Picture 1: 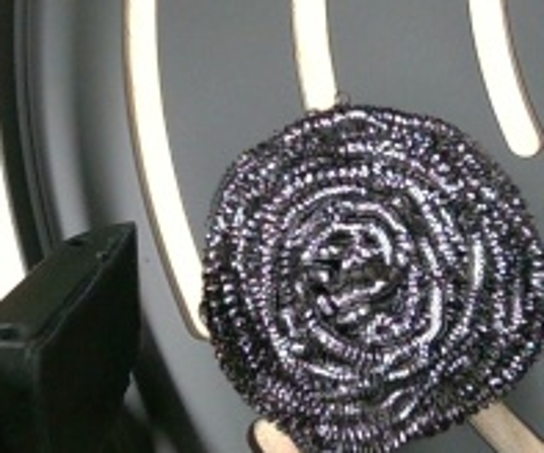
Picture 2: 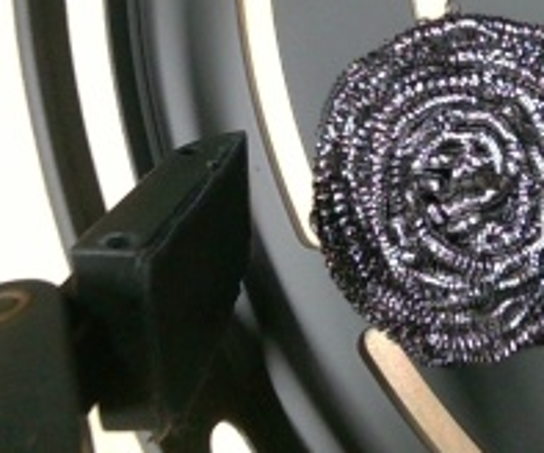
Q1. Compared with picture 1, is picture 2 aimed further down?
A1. yes

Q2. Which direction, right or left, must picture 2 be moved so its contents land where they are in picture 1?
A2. left

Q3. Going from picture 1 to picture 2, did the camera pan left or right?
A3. left

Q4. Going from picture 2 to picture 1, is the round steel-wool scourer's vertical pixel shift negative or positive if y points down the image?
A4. positive

